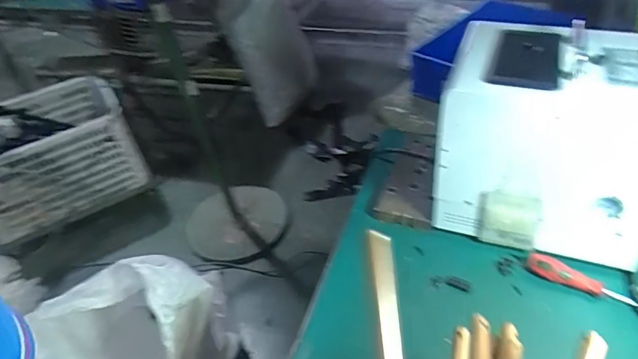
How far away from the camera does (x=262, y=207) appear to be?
2037 mm

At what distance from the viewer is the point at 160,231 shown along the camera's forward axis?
2.101 meters

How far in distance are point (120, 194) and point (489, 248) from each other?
1924mm

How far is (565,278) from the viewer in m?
0.629

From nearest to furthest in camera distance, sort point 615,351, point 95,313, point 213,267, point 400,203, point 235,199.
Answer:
point 615,351
point 400,203
point 95,313
point 213,267
point 235,199

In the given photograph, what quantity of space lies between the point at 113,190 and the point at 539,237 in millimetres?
1984

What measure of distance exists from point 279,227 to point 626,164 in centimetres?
152.1

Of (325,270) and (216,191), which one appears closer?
(325,270)

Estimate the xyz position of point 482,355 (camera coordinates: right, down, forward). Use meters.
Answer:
(0.156, 0.167, 0.415)

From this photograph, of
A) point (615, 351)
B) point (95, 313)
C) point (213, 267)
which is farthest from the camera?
point (213, 267)

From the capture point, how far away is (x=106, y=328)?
1.319 metres

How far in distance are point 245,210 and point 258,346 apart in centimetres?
67.2

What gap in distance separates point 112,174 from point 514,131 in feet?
6.493

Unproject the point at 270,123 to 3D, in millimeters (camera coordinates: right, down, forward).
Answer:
(-292, -344, 2763)

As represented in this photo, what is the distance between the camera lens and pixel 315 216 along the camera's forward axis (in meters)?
2.092

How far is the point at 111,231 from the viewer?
7.295ft

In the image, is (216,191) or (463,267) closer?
(463,267)

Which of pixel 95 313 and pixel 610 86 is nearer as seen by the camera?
pixel 610 86

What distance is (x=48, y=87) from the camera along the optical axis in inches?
94.86

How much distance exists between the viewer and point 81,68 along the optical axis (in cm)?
238.9

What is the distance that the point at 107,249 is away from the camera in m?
2.195

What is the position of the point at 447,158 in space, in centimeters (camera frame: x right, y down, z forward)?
(19.0, -3.0, 63.9)

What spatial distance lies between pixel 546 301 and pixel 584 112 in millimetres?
292
